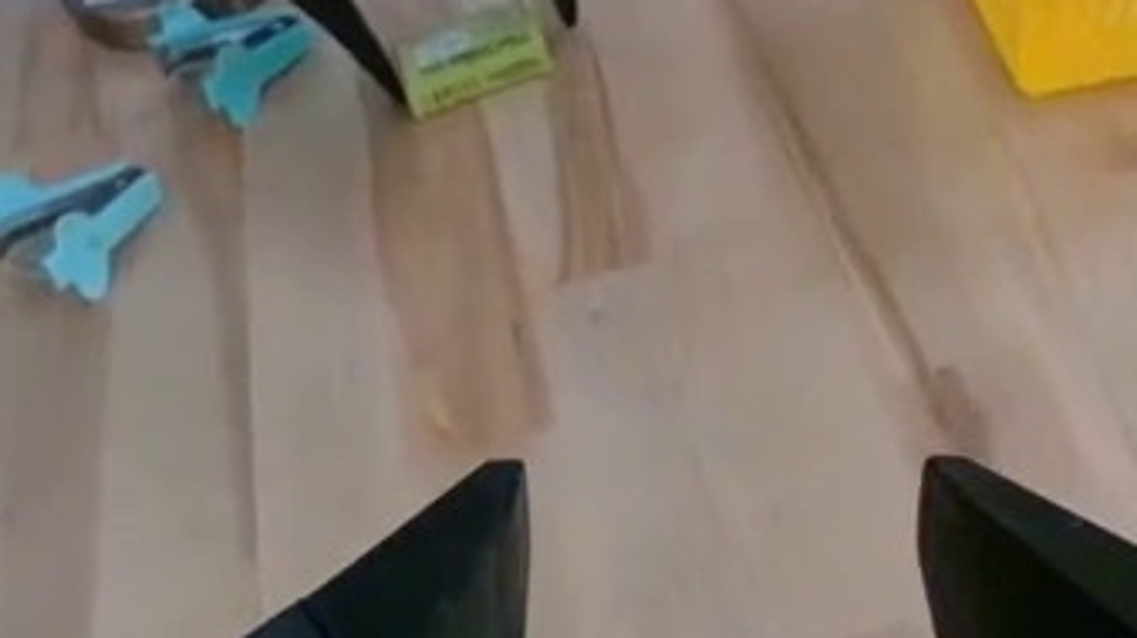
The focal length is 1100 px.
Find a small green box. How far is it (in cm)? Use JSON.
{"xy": [474, 55], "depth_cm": 38.6}
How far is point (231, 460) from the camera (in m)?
0.32
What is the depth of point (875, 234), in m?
0.33
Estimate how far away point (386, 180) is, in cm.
37.4
